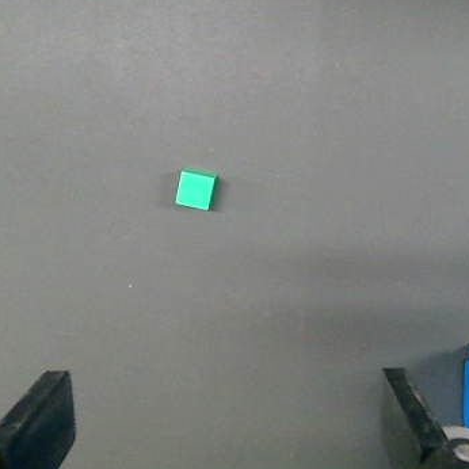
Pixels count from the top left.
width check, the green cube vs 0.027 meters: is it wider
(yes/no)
Yes.

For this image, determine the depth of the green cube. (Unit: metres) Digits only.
0.562

